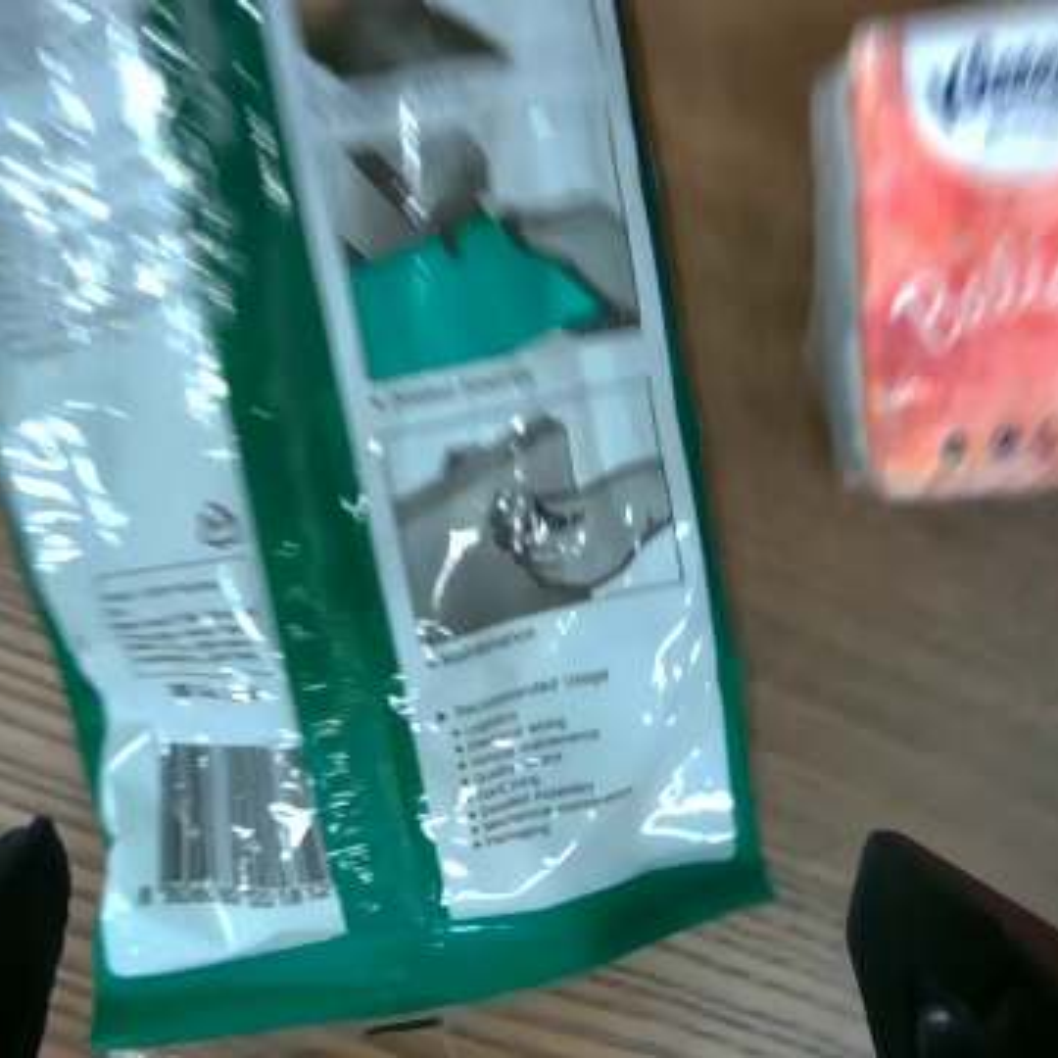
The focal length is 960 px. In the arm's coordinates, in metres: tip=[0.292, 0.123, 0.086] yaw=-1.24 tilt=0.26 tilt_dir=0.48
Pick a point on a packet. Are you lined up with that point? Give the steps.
Packet: at (286, 218)
Where the gripper would land: (479, 624)
Offset right in the picture ≈ -0.036 m
Offset up in the picture ≈ 0.076 m
Picture right, in the arm's axes = (cos(yaw), sin(yaw)) = (cos(-1.24), sin(-1.24)) = (0.325, -0.946)
Picture up, in the arm's axes = (-sin(yaw), cos(yaw)) = (0.946, 0.325)
Move = offset right · picture right + offset up · picture up = -0.036 · (0.325, -0.946) + 0.076 · (0.946, 0.325) = (0.060, 0.059) m
Target = tip + move = (0.292, 0.123) + (0.060, 0.059) = (0.352, 0.182) m
Distance to move = √(0.060² + 0.059²) = 0.084 m
Lined up (within 0.02 m)? 0.084 ≥ 0.02, so no
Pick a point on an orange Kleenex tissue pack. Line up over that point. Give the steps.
Orange Kleenex tissue pack: at (1012, 119)
Where the gripper would land: (479, 624)
Offset right in the picture ≈ 0.080 m
Offset up in the picture ≈ 0.087 m
Picture right, in the arm's axes = (cos(yaw), sin(yaw)) = (cos(-1.24), sin(-1.24)) = (0.325, -0.946)
Picture up, in the arm's axes = (-sin(yaw), cos(yaw)) = (0.946, 0.325)
Move = offset right · picture right + offset up · picture up = 0.080 · (0.325, -0.946) + 0.087 · (0.946, 0.325) = (0.108, -0.047) m
Target = tip + move = (0.292, 0.123) + (0.108, -0.047) = (0.400, 0.076) m
Distance to move = √(0.108² + (-0.047)²) = 0.118 m
Lined up already (within 0.02 m)? 0.118 ≥ 0.02, so no
